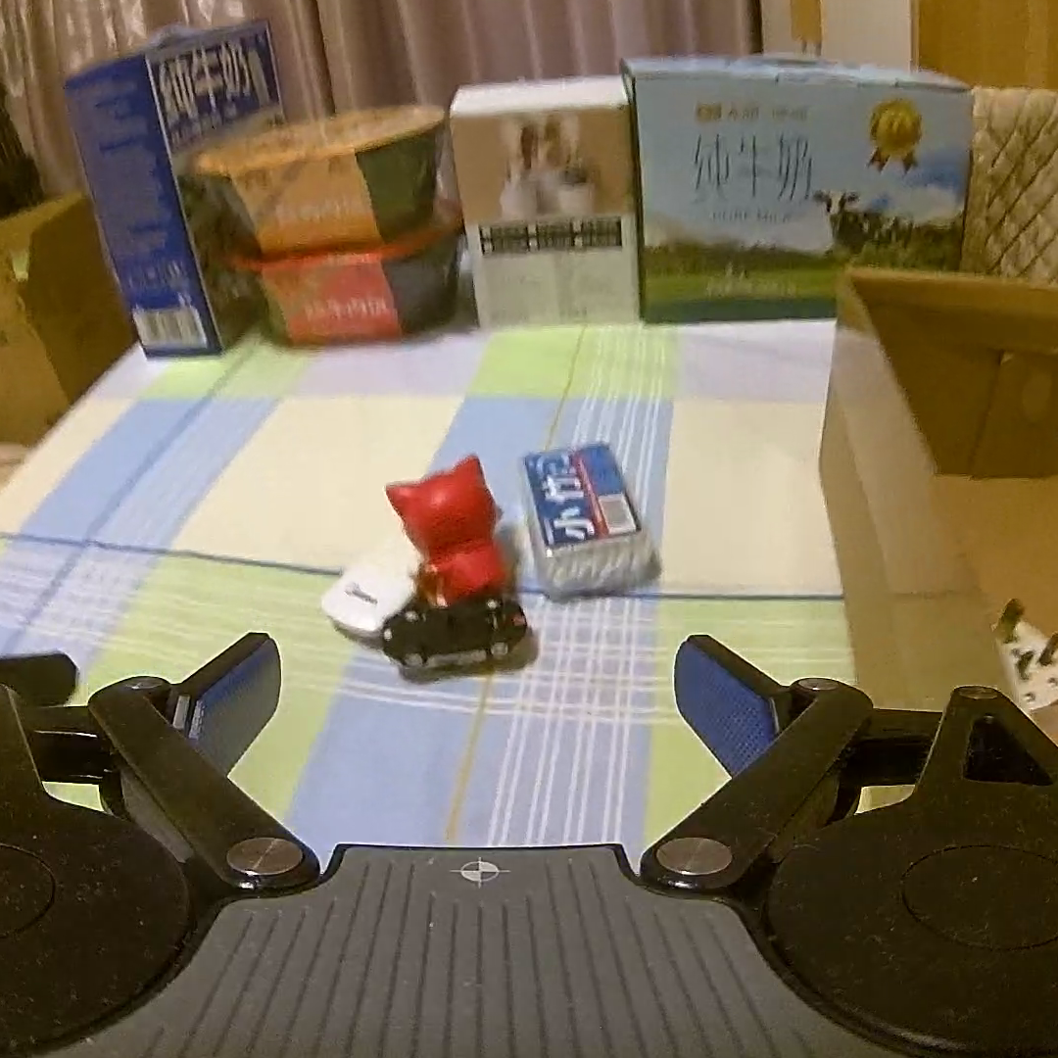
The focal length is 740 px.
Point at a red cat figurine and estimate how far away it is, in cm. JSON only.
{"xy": [450, 514], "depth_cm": 33.7}
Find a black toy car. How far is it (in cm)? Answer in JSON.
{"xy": [482, 629], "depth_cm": 32.1}
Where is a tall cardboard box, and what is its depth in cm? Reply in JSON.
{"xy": [3, 332], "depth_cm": 101.6}
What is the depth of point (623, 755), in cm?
27.6
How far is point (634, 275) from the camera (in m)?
0.534
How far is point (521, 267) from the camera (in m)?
0.541
